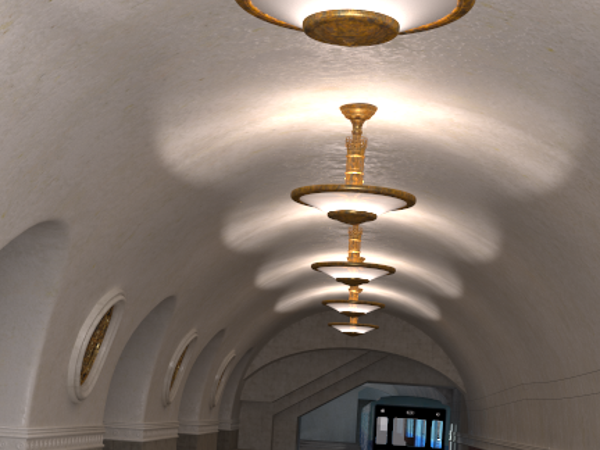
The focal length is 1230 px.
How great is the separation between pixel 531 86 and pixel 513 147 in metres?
1.69

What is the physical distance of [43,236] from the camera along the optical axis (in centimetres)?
978

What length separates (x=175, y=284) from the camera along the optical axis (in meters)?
14.8

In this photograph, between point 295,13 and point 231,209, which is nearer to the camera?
point 295,13

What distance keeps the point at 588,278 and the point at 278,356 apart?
57.6 ft

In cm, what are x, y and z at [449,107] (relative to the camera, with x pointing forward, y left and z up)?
(972, -115, 90)

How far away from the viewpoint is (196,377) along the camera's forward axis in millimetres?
22373

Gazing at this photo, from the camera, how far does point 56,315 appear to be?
1063 cm

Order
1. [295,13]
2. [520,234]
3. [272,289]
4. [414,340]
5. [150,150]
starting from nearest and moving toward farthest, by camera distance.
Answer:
[295,13], [150,150], [520,234], [272,289], [414,340]

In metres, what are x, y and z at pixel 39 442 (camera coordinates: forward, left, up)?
(10.94, 2.36, -1.97)

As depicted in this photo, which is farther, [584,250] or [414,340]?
[414,340]

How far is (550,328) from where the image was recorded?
49.7 feet

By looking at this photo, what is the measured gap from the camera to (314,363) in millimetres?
29841

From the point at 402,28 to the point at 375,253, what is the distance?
13.8m

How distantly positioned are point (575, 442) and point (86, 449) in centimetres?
620

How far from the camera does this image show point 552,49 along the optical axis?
7.60 metres

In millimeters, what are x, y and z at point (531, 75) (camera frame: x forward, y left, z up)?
(8240, -1499, 964)

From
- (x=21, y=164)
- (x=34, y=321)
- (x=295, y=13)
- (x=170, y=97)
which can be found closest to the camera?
(x=295, y=13)

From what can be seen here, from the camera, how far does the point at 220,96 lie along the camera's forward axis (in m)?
9.14

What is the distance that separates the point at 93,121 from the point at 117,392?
350 inches

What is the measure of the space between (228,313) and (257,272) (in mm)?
1818

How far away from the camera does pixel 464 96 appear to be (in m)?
9.28

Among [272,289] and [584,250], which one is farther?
[272,289]
